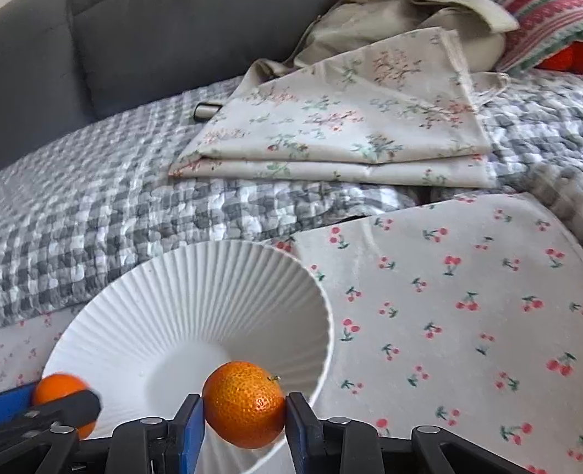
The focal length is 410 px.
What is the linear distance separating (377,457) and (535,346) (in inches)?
7.29

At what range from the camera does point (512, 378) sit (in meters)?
0.200

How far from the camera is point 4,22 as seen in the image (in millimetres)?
745

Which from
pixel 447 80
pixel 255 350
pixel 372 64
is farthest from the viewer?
pixel 372 64

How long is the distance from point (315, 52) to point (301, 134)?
0.788ft

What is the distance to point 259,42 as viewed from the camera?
705 mm

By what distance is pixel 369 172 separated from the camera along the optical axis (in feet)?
1.142

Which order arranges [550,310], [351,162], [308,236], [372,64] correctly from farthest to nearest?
[372,64], [351,162], [308,236], [550,310]

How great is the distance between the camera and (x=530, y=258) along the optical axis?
0.819 ft

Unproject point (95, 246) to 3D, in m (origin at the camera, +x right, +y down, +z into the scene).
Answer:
(-0.194, 0.005, 0.379)

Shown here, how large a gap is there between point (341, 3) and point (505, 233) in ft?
1.792

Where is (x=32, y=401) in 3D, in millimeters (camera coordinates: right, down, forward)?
(-148, 90, 187)

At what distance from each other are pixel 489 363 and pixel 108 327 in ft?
0.910

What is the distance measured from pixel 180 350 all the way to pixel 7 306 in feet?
0.832

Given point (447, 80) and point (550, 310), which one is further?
point (447, 80)

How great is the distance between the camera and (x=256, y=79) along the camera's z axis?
63.5 cm

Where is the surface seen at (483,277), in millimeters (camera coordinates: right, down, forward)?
(132, 23, 259)

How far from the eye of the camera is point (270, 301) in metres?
0.276

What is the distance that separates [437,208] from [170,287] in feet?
0.730

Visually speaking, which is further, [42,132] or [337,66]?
[42,132]

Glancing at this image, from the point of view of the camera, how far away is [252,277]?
11.64 inches

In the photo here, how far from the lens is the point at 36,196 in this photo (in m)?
0.502
